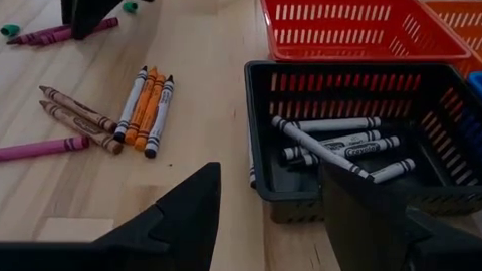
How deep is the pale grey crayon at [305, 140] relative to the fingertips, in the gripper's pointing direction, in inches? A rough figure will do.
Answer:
5 inches
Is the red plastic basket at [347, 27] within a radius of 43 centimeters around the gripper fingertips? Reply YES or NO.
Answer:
YES
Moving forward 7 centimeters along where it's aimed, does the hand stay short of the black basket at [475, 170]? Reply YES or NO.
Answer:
YES
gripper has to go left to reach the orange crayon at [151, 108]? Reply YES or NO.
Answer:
YES
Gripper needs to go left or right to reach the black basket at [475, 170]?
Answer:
right
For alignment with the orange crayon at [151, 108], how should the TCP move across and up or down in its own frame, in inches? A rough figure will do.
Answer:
3 inches left, 1 inch down
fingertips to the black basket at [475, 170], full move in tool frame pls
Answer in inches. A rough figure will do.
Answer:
5 inches right; 2 inches down; 4 inches forward
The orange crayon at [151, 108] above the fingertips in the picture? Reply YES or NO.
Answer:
YES
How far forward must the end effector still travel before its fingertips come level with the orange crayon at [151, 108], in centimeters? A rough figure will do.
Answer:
15 centimeters
